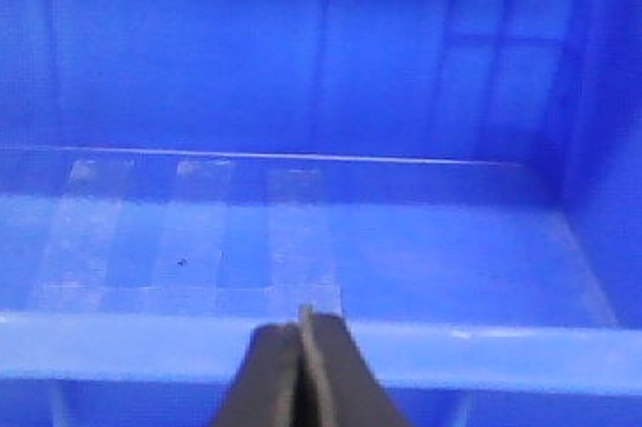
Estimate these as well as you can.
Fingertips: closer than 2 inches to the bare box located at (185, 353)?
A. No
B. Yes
B.
